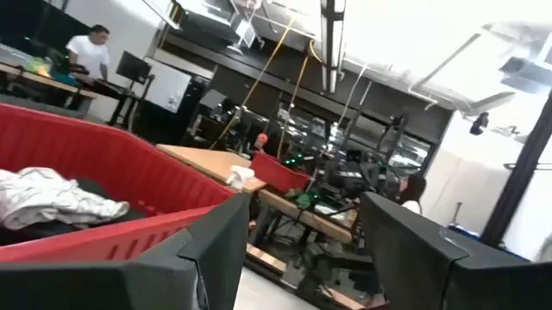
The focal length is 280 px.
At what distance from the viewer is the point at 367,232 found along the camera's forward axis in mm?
97

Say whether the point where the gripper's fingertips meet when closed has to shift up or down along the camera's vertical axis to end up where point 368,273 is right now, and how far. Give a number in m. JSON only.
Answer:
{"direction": "down", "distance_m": 0.341}

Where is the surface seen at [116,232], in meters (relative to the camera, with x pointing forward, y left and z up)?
(0.318, 0.187, -0.085)

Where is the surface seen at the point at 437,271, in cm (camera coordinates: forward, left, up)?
(6.1, -3.5, -2.5)

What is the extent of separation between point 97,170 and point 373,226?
0.817m

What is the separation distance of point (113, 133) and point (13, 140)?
21.7 cm

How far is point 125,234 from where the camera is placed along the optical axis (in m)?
0.331

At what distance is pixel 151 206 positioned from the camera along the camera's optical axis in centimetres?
72.5

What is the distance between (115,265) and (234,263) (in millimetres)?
53

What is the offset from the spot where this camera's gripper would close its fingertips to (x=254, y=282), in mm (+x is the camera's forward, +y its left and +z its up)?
(671, 79, -331)

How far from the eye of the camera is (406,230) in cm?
7.3

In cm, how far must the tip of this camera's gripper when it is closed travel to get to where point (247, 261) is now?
82.5

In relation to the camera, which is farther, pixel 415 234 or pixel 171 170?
pixel 171 170

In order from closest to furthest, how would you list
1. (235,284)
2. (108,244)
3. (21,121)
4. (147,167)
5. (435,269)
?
1. (435,269)
2. (235,284)
3. (108,244)
4. (21,121)
5. (147,167)

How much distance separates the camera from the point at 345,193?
791 mm

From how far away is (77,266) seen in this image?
35 mm

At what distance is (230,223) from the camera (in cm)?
8.0

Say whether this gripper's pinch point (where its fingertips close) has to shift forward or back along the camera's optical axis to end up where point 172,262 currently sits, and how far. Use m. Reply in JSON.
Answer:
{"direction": "back", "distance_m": 0.052}

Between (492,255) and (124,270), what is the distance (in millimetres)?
71

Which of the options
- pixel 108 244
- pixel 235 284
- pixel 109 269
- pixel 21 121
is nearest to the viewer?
pixel 109 269

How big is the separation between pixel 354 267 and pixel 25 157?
0.870m

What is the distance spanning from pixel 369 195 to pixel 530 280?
60 millimetres

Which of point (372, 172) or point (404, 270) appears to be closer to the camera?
point (404, 270)

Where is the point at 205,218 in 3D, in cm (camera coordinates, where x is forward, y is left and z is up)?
(8.1, 2.1, -1.8)

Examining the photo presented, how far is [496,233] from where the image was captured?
74.7 cm

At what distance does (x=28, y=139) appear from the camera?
555 mm

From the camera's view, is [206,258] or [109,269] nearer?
[109,269]
